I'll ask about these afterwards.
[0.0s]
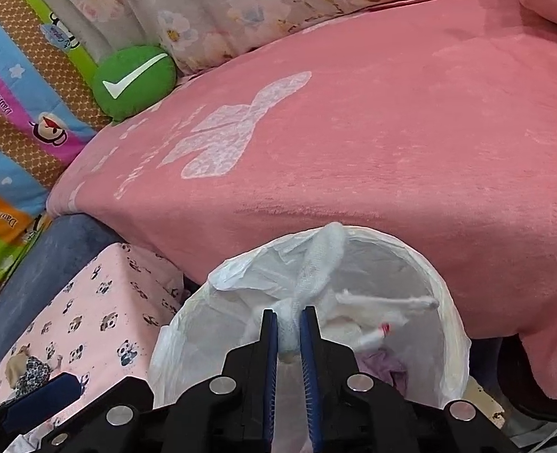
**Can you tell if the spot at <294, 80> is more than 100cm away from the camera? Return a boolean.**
False

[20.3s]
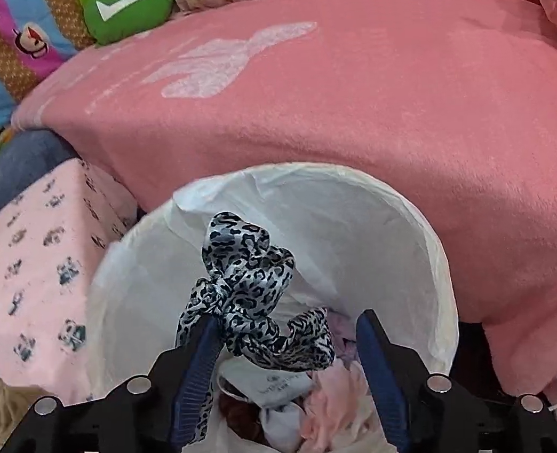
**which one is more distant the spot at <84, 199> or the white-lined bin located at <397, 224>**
the spot at <84, 199>

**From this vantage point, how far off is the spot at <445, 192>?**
It's 21.5cm away.

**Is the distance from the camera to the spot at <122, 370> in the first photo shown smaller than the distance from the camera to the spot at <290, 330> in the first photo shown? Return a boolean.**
False

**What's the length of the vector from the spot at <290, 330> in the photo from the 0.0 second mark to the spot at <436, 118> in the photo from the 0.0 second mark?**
Just about 25.8cm.

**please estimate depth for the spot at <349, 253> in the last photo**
The depth is 29.8cm.

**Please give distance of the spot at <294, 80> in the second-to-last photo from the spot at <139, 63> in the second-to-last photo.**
They're about 87.8cm apart.

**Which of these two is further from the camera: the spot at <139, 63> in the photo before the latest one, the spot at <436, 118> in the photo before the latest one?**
The spot at <139, 63> in the photo before the latest one is deeper.

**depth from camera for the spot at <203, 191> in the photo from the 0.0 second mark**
It's about 39.5cm away.

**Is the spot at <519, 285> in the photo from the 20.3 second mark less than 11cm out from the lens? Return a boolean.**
False

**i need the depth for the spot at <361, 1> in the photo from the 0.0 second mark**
Close to 67.8cm.

